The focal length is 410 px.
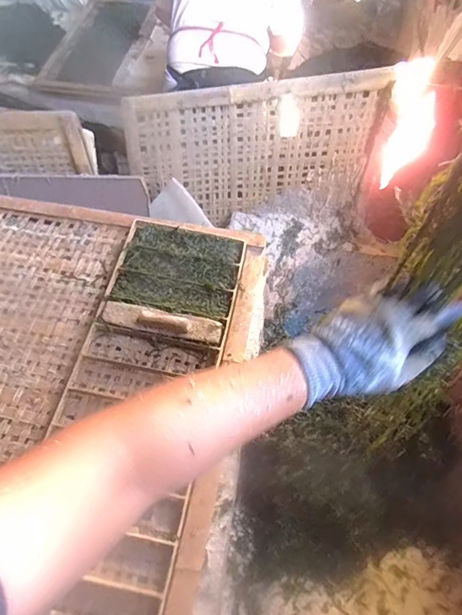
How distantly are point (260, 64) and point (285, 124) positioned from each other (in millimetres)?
648

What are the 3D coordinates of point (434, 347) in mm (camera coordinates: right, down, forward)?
(212, 41, 429)

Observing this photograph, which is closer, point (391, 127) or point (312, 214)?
point (391, 127)

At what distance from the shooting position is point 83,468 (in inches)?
11.08

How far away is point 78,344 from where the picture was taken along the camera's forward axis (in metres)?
0.737

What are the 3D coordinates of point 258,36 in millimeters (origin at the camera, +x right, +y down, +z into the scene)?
(108, -1060, 1611)

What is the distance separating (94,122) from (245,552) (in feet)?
7.376

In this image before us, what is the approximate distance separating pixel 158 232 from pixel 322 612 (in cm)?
71.4

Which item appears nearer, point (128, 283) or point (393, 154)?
point (128, 283)

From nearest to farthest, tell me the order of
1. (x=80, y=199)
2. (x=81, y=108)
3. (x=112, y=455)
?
(x=112, y=455) → (x=80, y=199) → (x=81, y=108)

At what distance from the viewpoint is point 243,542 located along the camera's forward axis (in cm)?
69.6

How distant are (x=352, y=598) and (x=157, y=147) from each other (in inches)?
42.55

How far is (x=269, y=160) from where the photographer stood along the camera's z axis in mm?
1111

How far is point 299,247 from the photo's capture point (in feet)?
3.825

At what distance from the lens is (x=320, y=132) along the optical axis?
1.061 m

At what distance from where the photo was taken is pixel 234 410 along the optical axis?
0.347 meters

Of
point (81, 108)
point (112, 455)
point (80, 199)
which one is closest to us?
point (112, 455)

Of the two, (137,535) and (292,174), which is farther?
(292,174)

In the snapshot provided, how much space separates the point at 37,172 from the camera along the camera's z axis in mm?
1153

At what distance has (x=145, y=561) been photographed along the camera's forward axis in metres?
0.586

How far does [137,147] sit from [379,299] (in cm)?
89.6

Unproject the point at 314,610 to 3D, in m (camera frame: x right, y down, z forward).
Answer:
(0.128, 0.465, 0.631)

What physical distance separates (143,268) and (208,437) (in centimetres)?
51.8
